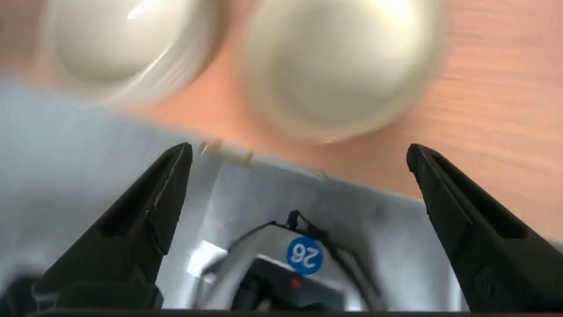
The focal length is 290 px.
**Question:** distance the shallower bowl located at (339,61) and the surface at (272,180)
**Answer:** 0.820 m

**Question:** between the surface at (17,248) and the shallower bowl located at (339,61) which is further from camera
**Answer:** the surface at (17,248)

**Question:** What's the depth of the surface at (518,204) in this frame?
**Answer:** 0.170 m

**Question:** How far is the surface at (32,165) located from the surface at (229,238)?
**Answer:** 0.677 m

**Question:** Give me the range from the camera to the surface at (32,165).
**Answer:** 0.530 m

**Question:** How far is the surface at (272,180) from where the picture was taken?
**Answer:** 1.024 m

